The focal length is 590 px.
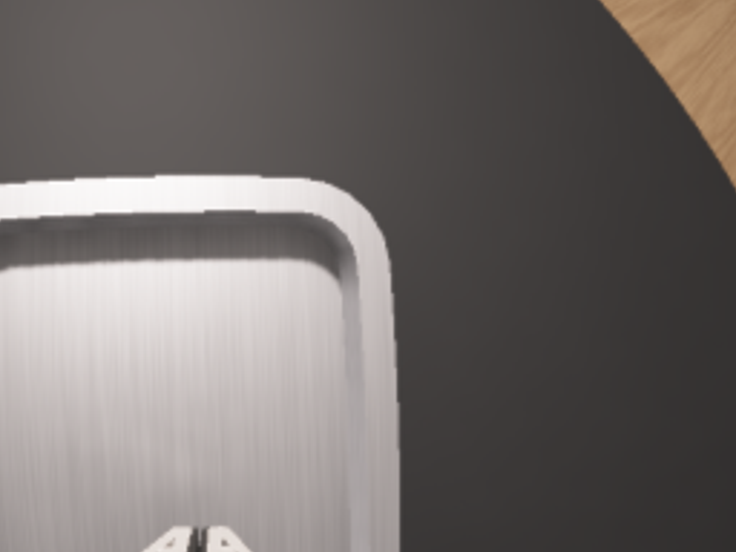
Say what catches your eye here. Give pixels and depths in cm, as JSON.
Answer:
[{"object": "tray", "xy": [156, 395], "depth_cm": 11.7}]

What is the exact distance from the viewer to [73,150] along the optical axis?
0.403 ft

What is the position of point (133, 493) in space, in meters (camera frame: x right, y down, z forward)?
(-0.049, 0.046, 0.111)

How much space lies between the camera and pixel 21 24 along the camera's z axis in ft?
0.405

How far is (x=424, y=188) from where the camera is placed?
0.153 meters

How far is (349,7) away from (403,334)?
9.3 centimetres

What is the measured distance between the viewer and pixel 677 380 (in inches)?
7.00

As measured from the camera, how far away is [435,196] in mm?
154

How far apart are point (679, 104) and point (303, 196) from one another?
0.549ft

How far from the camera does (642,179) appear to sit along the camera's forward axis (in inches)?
7.34

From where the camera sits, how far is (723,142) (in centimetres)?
21.3

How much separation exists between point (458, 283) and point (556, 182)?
4.9 centimetres

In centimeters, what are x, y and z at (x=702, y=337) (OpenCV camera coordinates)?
(12.0, 1.7, 18.6)

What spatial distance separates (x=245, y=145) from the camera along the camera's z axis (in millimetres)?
138
